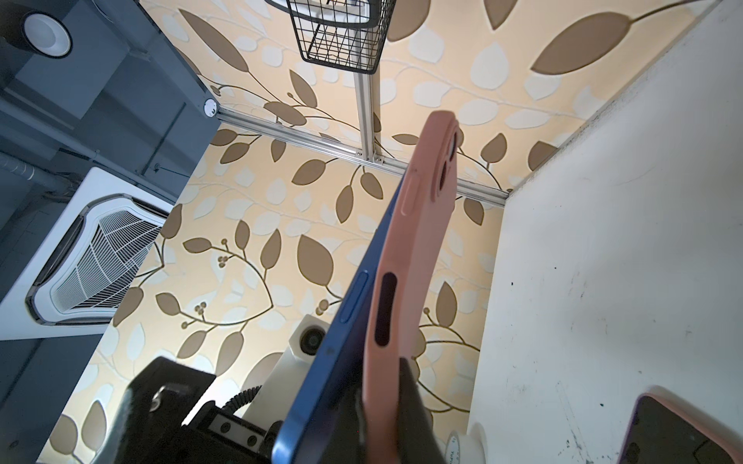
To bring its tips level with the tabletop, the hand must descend 239 mm.
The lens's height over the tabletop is 244 mm.
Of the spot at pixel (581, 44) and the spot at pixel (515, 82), the spot at pixel (515, 82) is higher.
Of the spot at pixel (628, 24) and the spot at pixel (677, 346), the spot at pixel (628, 24) is higher.
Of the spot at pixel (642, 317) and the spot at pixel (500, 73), the spot at pixel (642, 317) is lower.
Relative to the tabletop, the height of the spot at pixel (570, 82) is 54 mm.
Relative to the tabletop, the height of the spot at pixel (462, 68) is 225 mm.
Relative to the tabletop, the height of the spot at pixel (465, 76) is 215 mm.
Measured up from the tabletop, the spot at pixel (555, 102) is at 51 mm.
